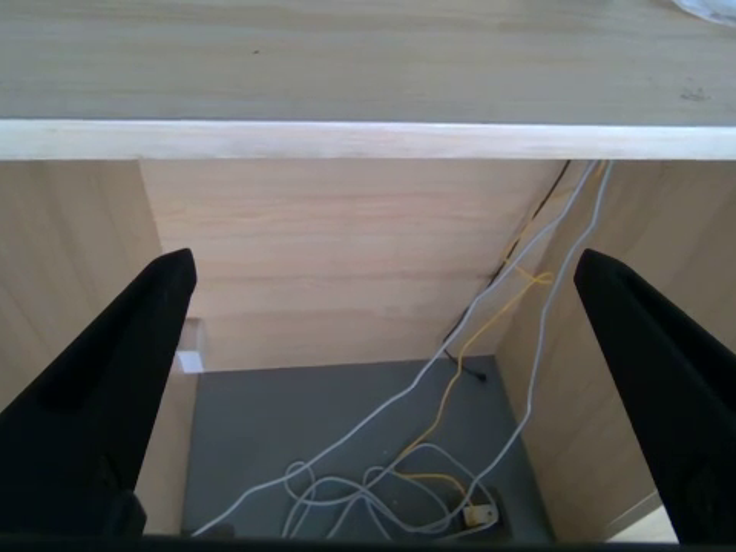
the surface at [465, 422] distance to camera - 1.18 metres
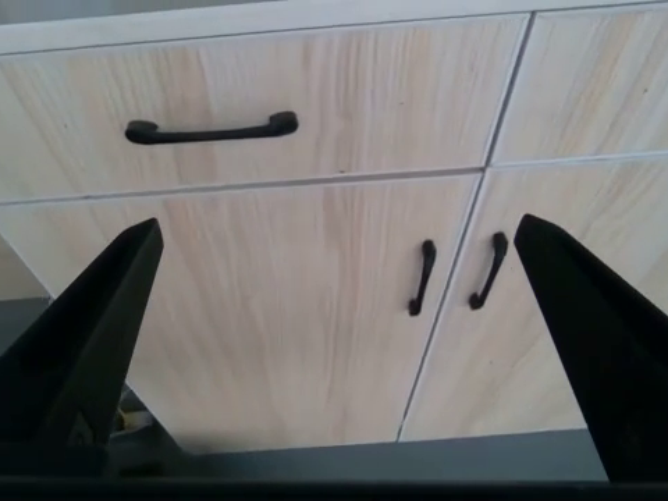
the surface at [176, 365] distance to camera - 0.70 metres
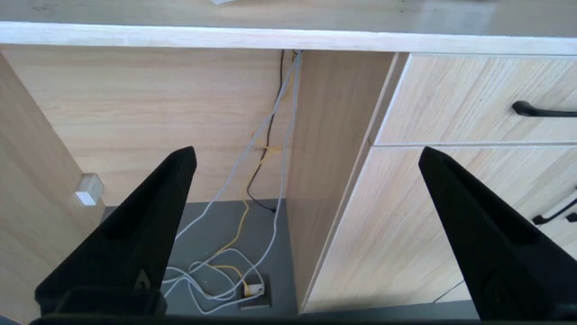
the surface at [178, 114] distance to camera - 0.92 metres
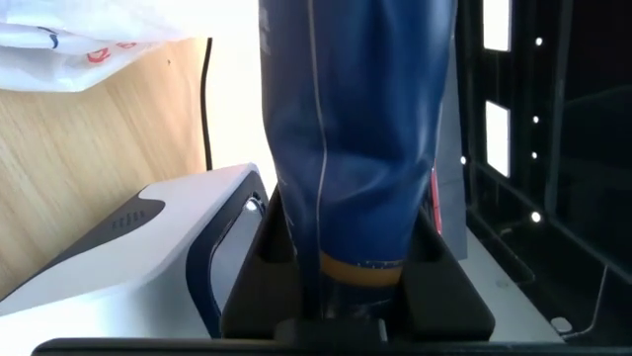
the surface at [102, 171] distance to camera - 0.16 metres
